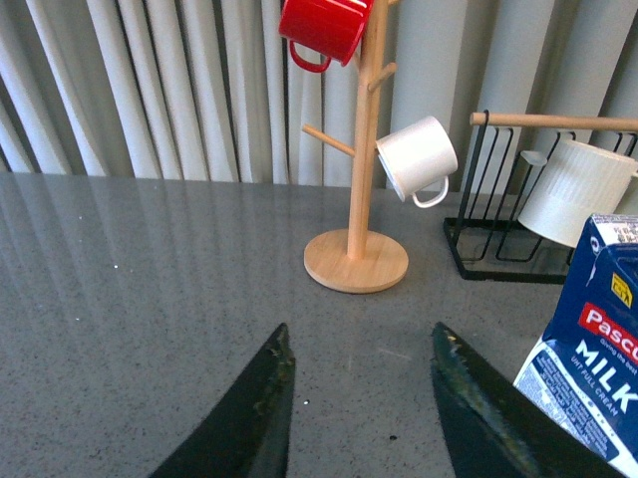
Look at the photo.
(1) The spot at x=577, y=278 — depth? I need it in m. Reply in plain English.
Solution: From where the picture was taken, the spot at x=577, y=278 is about 0.204 meters away.
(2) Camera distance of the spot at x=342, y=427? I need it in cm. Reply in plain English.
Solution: The camera sees the spot at x=342, y=427 at a depth of 30.2 centimeters.
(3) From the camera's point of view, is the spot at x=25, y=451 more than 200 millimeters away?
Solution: yes
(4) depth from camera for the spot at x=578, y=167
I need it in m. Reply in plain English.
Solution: Relative to the camera, the spot at x=578, y=167 sits at a depth of 0.400 meters.
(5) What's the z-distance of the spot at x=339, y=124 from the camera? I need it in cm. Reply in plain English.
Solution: Measured from the camera, the spot at x=339, y=124 is 63.5 centimeters away.
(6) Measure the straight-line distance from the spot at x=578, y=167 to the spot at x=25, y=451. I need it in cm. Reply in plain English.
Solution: The vector from the spot at x=578, y=167 to the spot at x=25, y=451 has a length of 53.5 centimeters.
